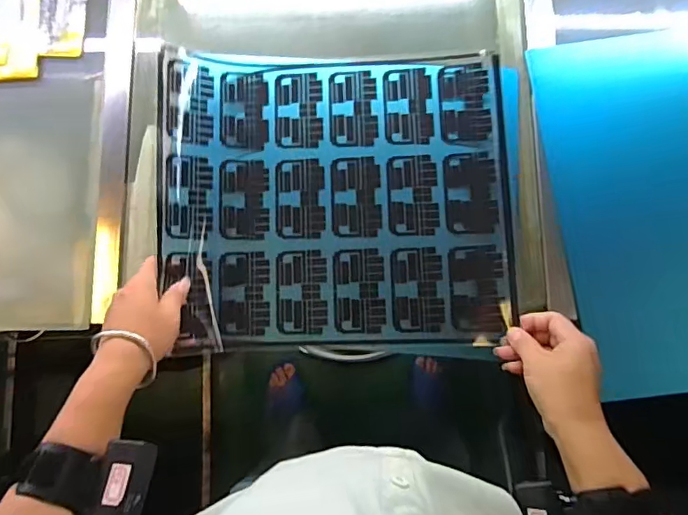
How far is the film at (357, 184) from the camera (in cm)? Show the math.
Edges: (157, 202), (510, 202)
Actual size: about 38.3 cm
Size in pixels = 510 - 157 = 353 px
Focal length: about 510 px
Depth = focal length * actual size / size in pixels = 510 * 38.3 / 353 = 55.3 cm
